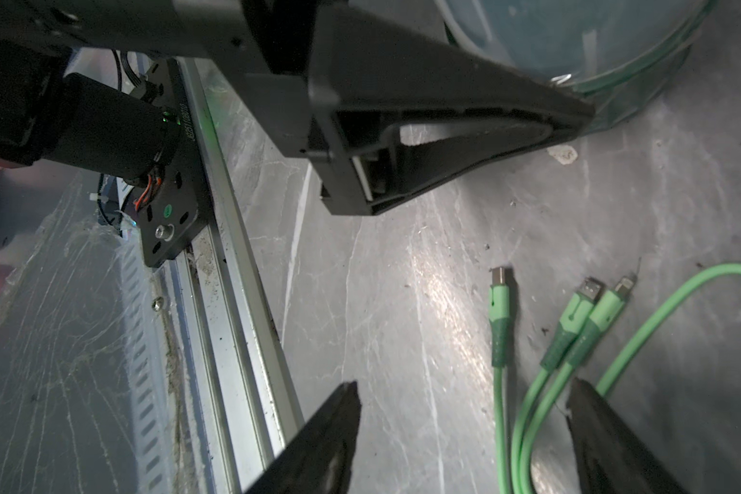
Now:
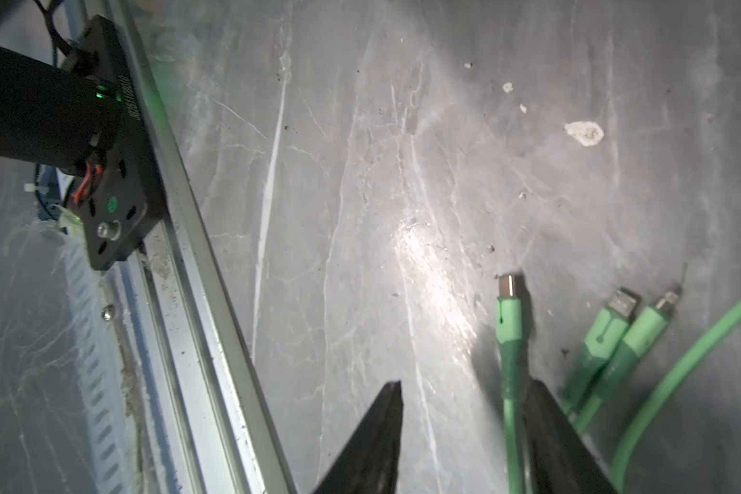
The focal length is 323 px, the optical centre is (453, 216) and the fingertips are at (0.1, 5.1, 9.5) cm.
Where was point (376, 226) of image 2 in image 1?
[393, 229]
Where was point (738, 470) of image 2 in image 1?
[680, 424]
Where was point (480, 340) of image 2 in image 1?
[476, 322]
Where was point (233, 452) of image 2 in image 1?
[261, 425]
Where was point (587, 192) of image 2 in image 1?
[564, 201]
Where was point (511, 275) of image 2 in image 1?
[502, 267]
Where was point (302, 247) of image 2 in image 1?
[329, 247]
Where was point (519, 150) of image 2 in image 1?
[511, 168]
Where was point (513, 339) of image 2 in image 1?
[502, 318]
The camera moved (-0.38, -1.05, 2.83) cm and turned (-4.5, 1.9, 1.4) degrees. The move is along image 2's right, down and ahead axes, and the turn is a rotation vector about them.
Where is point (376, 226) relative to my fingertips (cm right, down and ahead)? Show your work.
Same point in image 1: (393, 229)
Lens distortion: small
Corrected for the turn = (393, 229) rotated by (4.5, -1.9, -1.4) degrees = (382, 205)
Parallax in y = 205 - 226 = -21 px
Pixels from centre = 205 - 216 = -11 px
Depth = (focal length * move down - pixels from centre * move ahead) / parallax = (323 * (-1.05) - (-11) * 2.83) / (-21) = (-339.15 - (-31.13)) / (-21) = -308.02 / (-21) = 14.7 cm
Right of the camera = (x - centre x) * depth / focal length = (376 - 453) * 14.7 / 323 = -3.5 cm
Down from the camera = (y - centre y) * depth / focal length = (226 - 216) * 14.7 / 323 = 0.5 cm
From the fingertips = (right, down, depth) - fingertips = (-3.5, 0.5, 14.7) - (0.1, 5.1, 9.5) = (-3.6, -4.6, 5.2) cm
If I closed now, would that point be between the fingertips? no
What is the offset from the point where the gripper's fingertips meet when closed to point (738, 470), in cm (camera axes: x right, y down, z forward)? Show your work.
Same point in image 1: (680, 424)
Lens distortion: small
Corrected for the turn = (680, 424) rotated by (4.5, -1.9, -1.4) degrees = (659, 381)
Parallax in y = 381 - 470 = -89 px
Pixels from centre = 381 - 216 = 165 px
Depth = (focal length * move down - pixels from centre * move ahead) / parallax = (323 * (-1.05) - 165 * 2.83) / (-89) = (-339.15 - 466.95) / (-89) = -806.1 / (-89) = 9.1 cm
Right of the camera: about 8.0 cm
Down from the camera: about 6.7 cm
From the fingertips = (right, down, depth) - fingertips = (8.0, 6.7, 9.1) - (0.1, 5.1, 9.5) = (7.9, 1.6, -0.4) cm
If I closed now, would that point be between the fingertips? no
